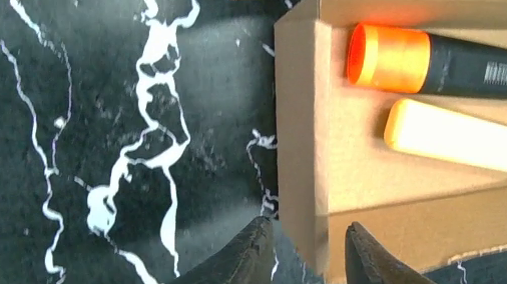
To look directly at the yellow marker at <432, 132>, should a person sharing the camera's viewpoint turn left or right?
right
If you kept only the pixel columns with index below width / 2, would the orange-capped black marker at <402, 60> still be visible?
no
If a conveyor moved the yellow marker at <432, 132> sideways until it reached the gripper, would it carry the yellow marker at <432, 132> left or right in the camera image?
left
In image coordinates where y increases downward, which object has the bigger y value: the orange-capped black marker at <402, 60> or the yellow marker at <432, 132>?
the yellow marker
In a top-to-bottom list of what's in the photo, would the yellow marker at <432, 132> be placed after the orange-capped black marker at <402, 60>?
yes
